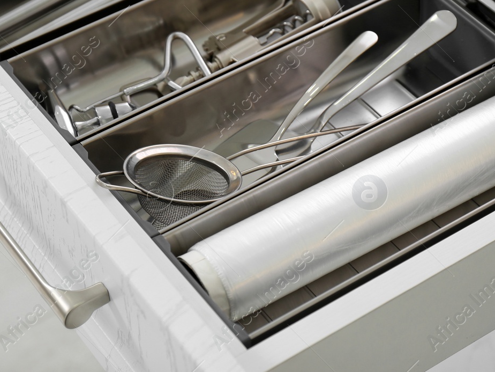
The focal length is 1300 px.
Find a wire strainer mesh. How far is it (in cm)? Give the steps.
Pixel: (177, 186)
Opposite edges: (130, 180), (230, 182)
Size in the image = √((230 - 130)² + (182 - 180)²) = 100 px
Physical size ≈ 5.3 cm
Depth = focal length × physical size / size in the image = 1300 × 5.3 / 100 = 68.9 cm
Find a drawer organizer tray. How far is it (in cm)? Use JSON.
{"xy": [207, 19], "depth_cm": 82.1}
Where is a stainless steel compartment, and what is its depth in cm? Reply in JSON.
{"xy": [421, 119], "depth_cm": 70.3}
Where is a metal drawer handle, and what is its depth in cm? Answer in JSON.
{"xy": [52, 294], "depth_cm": 61.9}
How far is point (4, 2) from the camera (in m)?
0.810
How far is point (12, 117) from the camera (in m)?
0.665
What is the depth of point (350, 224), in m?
0.645
